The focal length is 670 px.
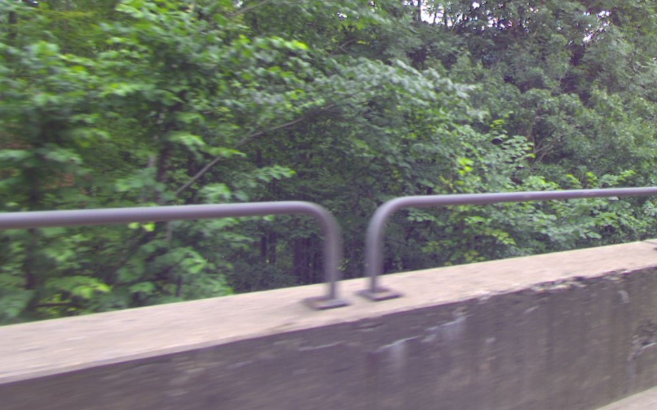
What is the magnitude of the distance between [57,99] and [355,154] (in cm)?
549

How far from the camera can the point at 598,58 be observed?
18.3 m

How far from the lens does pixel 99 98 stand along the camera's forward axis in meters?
7.34

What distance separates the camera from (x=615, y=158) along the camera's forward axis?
1218 cm

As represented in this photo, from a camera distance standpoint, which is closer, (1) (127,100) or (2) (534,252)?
(1) (127,100)

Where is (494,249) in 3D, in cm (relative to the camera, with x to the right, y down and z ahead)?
(304, 80, 1206)

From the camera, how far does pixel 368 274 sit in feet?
58.3

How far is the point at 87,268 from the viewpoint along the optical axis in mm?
8481

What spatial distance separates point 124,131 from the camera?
7777 millimetres

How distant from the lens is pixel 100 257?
25.0ft

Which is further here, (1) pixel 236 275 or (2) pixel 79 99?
(1) pixel 236 275

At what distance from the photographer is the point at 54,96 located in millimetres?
7101

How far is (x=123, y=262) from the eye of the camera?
8.50 m

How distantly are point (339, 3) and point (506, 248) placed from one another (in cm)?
434

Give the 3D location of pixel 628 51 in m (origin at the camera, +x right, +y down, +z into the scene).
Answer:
(8.53, -4.19, 17.86)

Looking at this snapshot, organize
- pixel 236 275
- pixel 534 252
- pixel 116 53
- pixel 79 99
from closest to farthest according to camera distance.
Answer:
pixel 79 99
pixel 116 53
pixel 534 252
pixel 236 275

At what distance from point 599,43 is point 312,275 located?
17.1 meters

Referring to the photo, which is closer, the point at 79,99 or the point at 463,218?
the point at 79,99

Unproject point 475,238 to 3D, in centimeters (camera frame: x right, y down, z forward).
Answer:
(220, 49, 985)

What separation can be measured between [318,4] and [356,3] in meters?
1.10

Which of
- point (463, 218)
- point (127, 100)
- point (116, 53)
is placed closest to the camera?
point (127, 100)

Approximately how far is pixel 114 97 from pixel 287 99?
90.0 inches

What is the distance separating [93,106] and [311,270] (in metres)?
20.3
